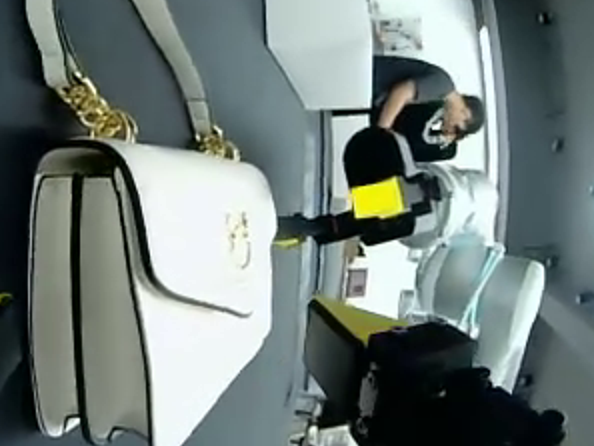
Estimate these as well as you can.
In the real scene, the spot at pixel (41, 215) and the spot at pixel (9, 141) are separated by 1.3 inches, point to point.
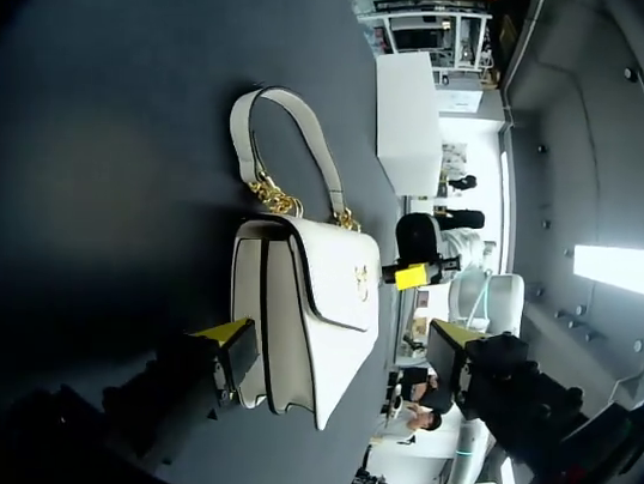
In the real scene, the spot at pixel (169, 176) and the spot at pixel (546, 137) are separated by 182.5 inches, point to point.
